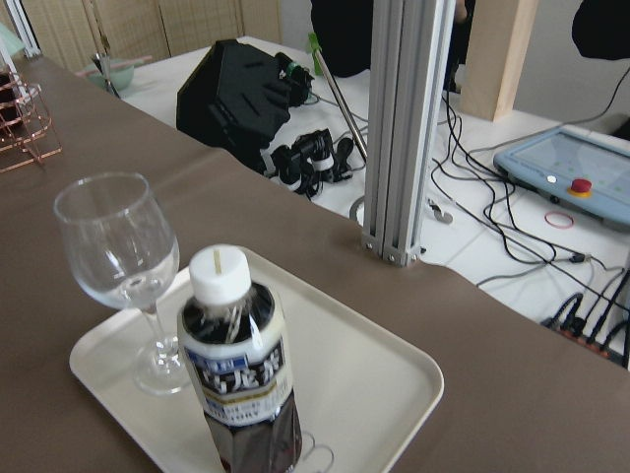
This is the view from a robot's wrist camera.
From where the picture was taken, the spot at x=5, y=303 is about 52.1 cm away.
Measured in 3D, the distance from the spot at x=152, y=92 to the spot at x=101, y=328 is 98.6 cm.
Looking at the spot at x=101, y=328 and the spot at x=333, y=186, the camera sits closer to the spot at x=101, y=328.
The spot at x=152, y=92 lies at roughly 128.2 cm from the camera.
The offset in depth of the spot at x=492, y=84 relative to the spot at x=65, y=345 is 53.0 cm.
